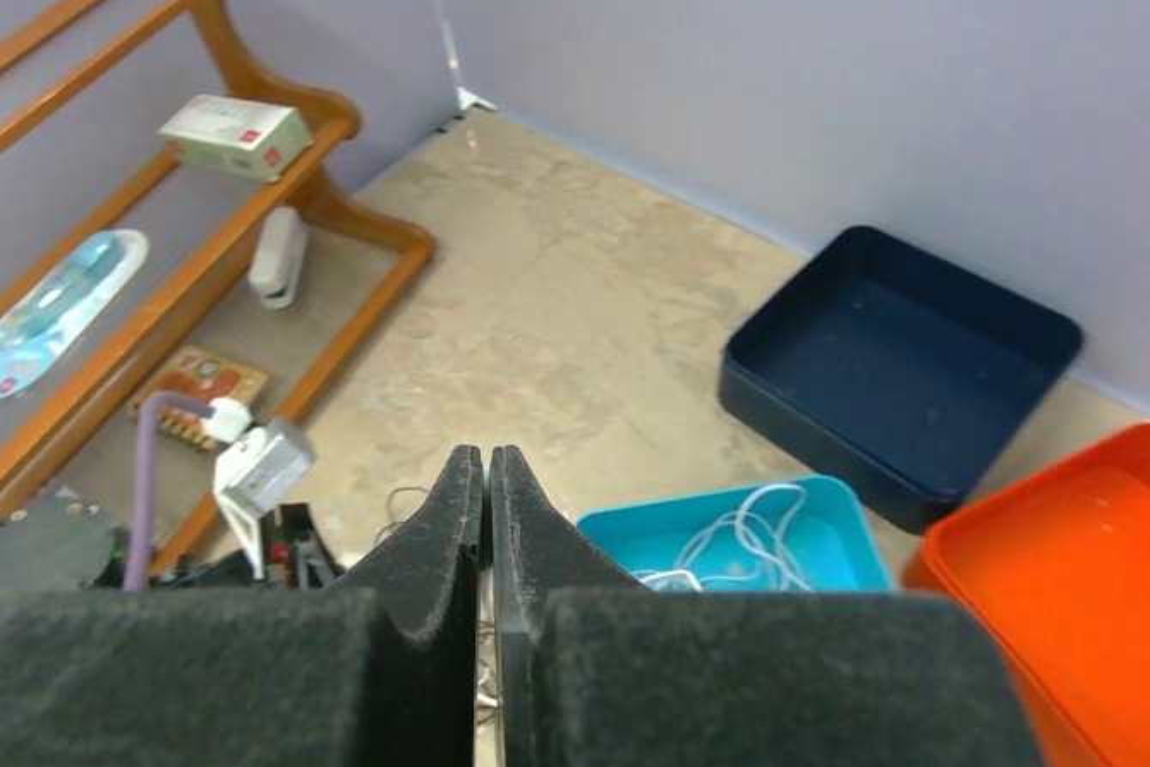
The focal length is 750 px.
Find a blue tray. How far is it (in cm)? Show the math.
Position in the image: (891, 366)
Edge pixels: (784, 287), (1008, 439)
Size in the image = sqrt((1008 - 784)^2 + (439 - 287)^2) = 271 px
Actual size ≈ 19.1 cm
Distance from the camera = focal length * actual size / size in the image = 750 * 19.1 / 271 = 52.9 cm
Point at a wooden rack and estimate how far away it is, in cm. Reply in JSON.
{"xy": [88, 395], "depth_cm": 49.3}
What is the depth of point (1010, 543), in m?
0.486
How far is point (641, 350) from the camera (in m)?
0.629
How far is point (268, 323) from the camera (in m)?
0.708
